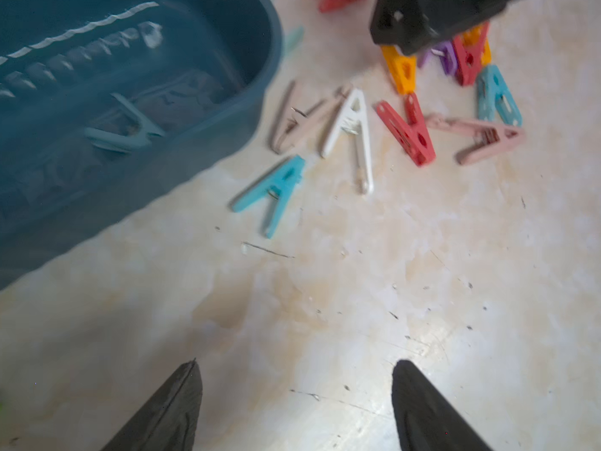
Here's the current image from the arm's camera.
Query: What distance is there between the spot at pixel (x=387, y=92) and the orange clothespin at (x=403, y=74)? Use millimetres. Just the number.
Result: 17
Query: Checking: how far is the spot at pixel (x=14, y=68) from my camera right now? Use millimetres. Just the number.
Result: 184
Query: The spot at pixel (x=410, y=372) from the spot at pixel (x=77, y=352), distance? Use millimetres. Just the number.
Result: 169
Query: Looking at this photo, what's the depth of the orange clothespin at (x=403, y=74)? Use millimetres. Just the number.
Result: 234
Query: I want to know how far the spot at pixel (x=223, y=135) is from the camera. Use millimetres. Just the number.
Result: 166
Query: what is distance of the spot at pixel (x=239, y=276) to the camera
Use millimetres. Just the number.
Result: 177
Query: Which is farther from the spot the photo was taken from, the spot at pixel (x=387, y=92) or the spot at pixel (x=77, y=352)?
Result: spot at pixel (x=387, y=92)
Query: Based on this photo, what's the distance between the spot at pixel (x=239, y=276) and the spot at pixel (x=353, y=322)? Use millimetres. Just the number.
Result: 77
